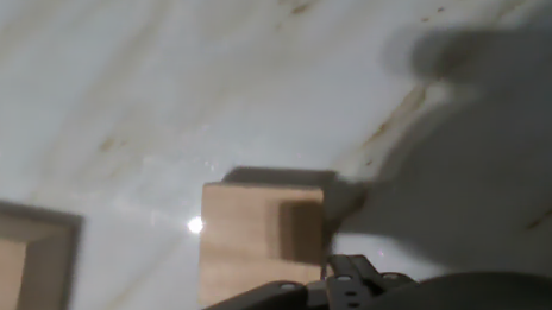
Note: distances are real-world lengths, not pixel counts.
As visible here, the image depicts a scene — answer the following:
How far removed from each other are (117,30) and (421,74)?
0.18m

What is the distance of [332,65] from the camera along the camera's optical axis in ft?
1.04

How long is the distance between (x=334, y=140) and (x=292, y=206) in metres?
0.07

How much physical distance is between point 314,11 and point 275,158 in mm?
90

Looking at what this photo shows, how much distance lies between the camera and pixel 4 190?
12.98 inches

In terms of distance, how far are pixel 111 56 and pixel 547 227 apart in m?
0.27

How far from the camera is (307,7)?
0.32 m

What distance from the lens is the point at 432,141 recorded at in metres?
0.32

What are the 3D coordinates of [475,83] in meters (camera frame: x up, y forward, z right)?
(0.041, 0.314, 0.114)

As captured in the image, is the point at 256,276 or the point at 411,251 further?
the point at 411,251

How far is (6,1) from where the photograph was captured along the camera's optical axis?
329 millimetres

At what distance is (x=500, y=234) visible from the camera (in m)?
0.31

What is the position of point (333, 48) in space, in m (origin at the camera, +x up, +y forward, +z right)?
(0.063, 0.318, 0.034)

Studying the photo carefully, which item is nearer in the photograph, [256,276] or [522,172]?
[256,276]

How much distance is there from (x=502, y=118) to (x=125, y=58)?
0.737 feet

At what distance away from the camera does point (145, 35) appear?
0.32 meters

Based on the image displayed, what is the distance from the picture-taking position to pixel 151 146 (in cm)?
32.4

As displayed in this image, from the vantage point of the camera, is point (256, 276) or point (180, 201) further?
point (180, 201)

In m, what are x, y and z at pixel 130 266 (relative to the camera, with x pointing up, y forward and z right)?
(-0.068, 0.325, -0.089)

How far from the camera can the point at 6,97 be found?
1.080 feet

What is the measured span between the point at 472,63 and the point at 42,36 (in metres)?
0.26
